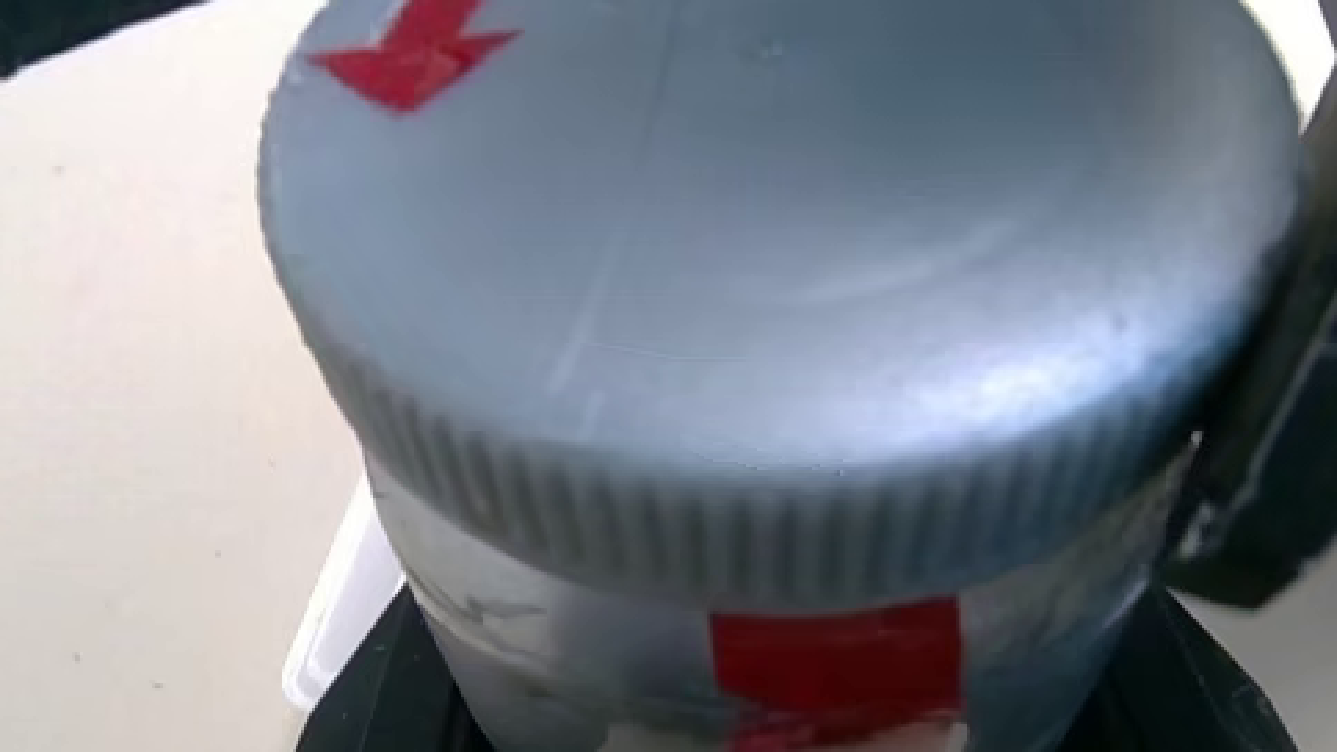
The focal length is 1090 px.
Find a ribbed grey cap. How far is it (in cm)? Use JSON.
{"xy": [835, 241], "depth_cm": 5.4}
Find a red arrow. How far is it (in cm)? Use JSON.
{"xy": [424, 53], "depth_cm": 6.4}
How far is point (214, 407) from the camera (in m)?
0.307
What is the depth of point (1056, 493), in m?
0.052
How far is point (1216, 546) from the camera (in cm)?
6.1
